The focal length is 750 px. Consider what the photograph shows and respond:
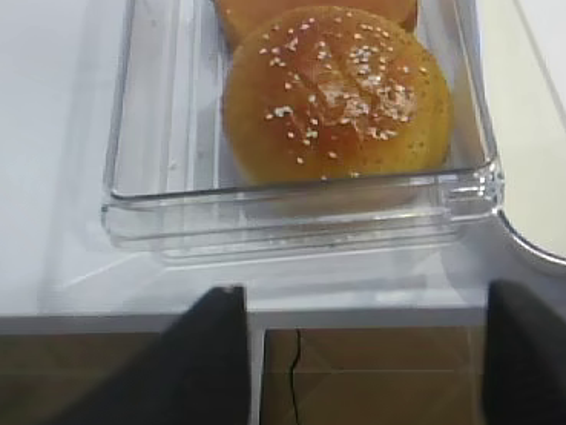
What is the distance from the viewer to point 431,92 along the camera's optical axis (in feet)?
0.930

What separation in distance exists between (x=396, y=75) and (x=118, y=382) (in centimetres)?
21.3

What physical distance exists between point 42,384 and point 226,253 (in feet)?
3.132

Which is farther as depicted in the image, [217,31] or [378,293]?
[217,31]

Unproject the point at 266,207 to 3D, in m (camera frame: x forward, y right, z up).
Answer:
(0.254, -0.006, 0.002)

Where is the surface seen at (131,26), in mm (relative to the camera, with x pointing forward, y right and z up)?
(327, -64, 79)

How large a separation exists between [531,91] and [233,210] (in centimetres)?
15.0

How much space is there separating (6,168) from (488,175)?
0.668 feet

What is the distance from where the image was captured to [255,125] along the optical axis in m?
0.283

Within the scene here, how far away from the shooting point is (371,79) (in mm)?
280

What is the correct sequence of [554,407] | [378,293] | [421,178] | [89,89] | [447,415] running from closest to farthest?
[554,407]
[421,178]
[378,293]
[89,89]
[447,415]

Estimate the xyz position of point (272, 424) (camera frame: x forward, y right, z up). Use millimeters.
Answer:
(1073, -14, -296)

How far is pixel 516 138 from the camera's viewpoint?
30.7 cm

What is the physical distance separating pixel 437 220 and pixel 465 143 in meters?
0.041

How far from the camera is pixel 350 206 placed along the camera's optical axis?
0.258 meters

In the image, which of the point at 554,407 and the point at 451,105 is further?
the point at 451,105

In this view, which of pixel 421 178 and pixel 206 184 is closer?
pixel 421 178

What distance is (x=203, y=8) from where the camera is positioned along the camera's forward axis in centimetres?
36.8

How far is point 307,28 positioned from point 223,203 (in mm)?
85

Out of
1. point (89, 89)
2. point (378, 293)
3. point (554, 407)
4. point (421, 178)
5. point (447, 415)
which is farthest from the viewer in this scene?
point (447, 415)

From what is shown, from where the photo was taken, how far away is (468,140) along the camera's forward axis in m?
0.287

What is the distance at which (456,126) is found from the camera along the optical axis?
297 millimetres

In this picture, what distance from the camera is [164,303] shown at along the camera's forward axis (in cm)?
28.9
